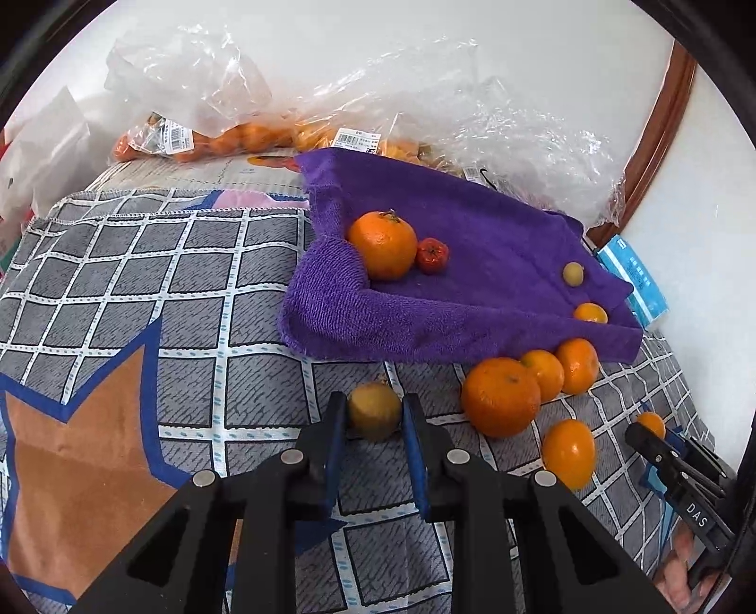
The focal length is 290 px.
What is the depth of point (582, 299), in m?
0.259
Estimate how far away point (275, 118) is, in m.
0.287
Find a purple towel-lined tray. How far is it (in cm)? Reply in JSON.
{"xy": [502, 299], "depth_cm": 21.0}
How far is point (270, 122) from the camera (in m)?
0.283
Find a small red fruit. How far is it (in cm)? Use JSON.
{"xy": [431, 259], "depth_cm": 18.6}
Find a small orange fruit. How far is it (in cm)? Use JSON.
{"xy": [500, 391], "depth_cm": 12.0}
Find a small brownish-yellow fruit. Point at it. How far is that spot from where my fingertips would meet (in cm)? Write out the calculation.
Where the fingertips would meet: at (372, 404), depth ~ 13.1 cm
Small brownish-yellow fruit: at (373, 405), depth ~ 11.0 cm
Forward = object depth - fingertip depth = 11.0 - 13.1 = -2.1 cm
Right of the fingertips ~ 0.0 cm
Down from the fingertips ~ -0.5 cm
Distance = sqrt(forward**2 + right**2 + down**2) = sqrt((-2.1)**2 + 0.0**2 + (-0.5)**2) = 2.2 cm
